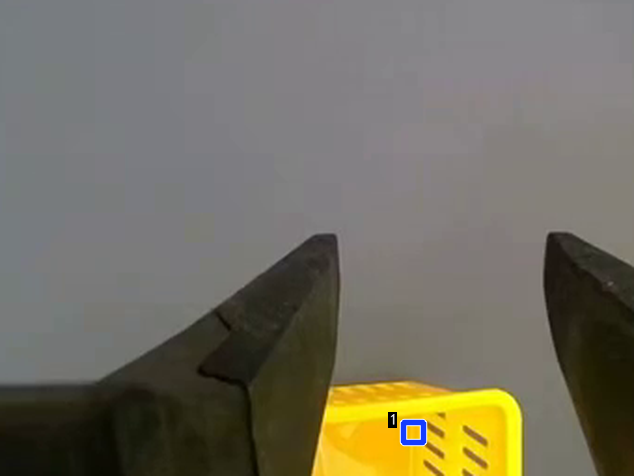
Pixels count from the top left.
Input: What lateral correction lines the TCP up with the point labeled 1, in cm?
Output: My estimate is 0.3 cm left.
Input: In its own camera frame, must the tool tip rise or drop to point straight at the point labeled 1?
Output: Down, toward the point labeled 1.
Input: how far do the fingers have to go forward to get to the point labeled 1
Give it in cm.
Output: It's 7.8 cm.
